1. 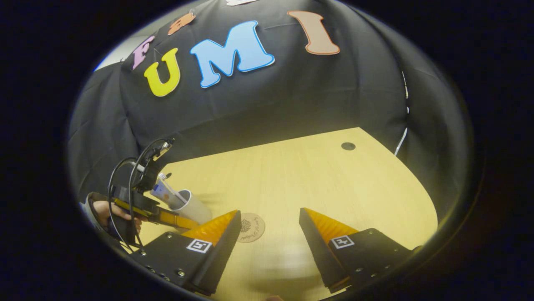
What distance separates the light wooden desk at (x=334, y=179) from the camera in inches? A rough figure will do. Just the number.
13
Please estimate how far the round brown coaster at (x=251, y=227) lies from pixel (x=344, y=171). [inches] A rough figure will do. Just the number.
12
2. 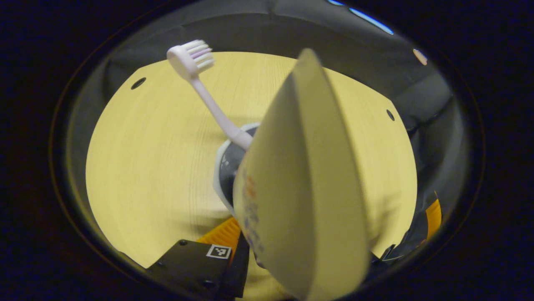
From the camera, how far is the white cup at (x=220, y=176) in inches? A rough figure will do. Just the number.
4
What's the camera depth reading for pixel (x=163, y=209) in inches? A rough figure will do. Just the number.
7
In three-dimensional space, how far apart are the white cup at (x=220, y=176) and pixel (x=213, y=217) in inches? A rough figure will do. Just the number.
6
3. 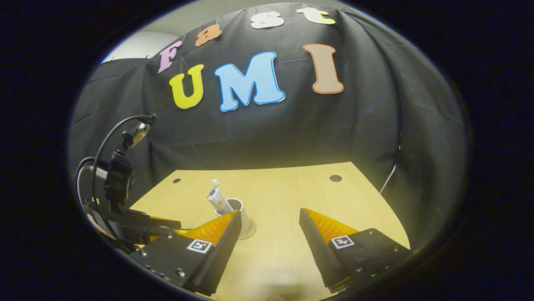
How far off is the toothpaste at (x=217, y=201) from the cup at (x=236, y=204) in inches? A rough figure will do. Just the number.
3
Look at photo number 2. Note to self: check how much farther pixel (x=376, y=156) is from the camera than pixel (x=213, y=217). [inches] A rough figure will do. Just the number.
4
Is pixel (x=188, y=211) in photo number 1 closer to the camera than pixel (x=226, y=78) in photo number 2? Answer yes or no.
yes
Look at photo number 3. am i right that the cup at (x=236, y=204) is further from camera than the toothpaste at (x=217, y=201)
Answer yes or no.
yes
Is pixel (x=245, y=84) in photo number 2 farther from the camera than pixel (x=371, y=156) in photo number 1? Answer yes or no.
no
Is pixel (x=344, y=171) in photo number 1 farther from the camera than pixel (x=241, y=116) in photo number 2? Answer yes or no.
yes
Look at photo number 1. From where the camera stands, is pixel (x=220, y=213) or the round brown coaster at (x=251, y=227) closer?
round brown coaster at (x=251, y=227)
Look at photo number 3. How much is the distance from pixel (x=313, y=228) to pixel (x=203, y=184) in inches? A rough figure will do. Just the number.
26
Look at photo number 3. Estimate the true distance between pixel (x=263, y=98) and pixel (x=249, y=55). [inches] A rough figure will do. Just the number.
12
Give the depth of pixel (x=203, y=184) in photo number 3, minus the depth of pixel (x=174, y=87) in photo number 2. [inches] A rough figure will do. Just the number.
14
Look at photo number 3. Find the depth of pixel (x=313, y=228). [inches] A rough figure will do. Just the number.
4
